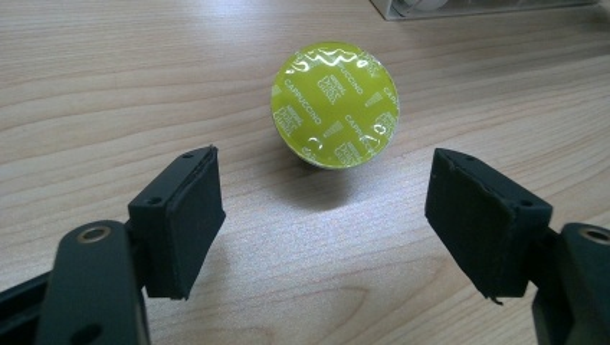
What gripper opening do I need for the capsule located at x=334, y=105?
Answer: about 5.2 cm
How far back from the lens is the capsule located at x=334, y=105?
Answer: about 12.3 cm
